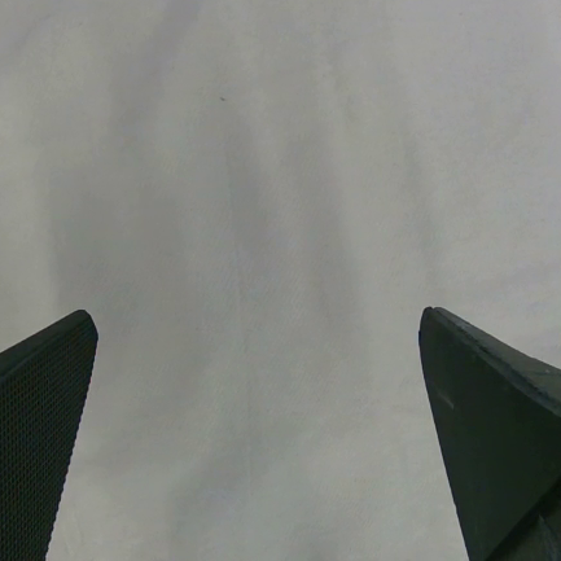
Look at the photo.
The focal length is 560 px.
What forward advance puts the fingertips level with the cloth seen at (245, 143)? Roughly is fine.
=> About 15 cm along the axis.
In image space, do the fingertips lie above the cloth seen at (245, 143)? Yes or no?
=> No.
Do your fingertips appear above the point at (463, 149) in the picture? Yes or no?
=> No.
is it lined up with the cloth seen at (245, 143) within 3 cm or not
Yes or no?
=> no
